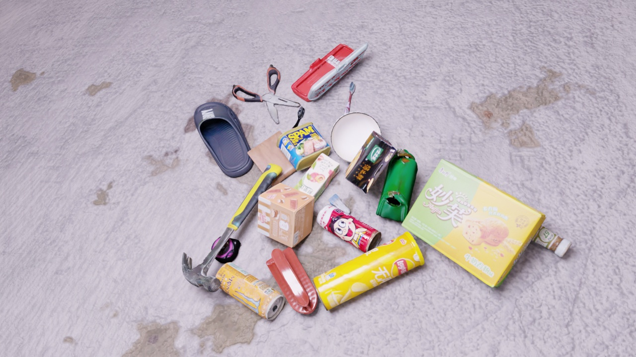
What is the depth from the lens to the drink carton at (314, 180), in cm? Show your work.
Edge pixels: (332, 158), (305, 193)
Actual size across the view ≈ 9.9 cm
Apparent size = √((332 - 305)² + (193 - 158)²) = 44 px
Focal length ≈ 460 px
Depth = focal length × actual size / apparent size = 460 × 9.9 / 44 = 103.5 cm
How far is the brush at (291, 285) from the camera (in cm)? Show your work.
Edge pixels: (274, 248), (311, 313)
Actual size across the view ≈ 14.9 cm
Apparent size = √((311 - 274)² + (313 - 248)²) = 75 px
Depth = focal length × actual size / apparent size = 460 × 14.9 / 75 = 91.4 cm
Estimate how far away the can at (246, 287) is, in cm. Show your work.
Edge pixels: (218, 270), (280, 311)
Actual size across the view ≈ 15.3 cm
Apparent size = √((280 - 218)² + (311 - 270)²) = 74 px
Depth = focal length × actual size / apparent size = 460 × 15.3 / 74 = 95.1 cm
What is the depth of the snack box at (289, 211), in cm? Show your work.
Edge pixels: (285, 184), (286, 245)
Actual size across the view ≈ 13.0 cm
Apparent size = √((286 - 285)² + (245 - 184)²) = 61 px
Depth = focal length × actual size / apparent size = 460 × 13.0 / 61 = 98.0 cm
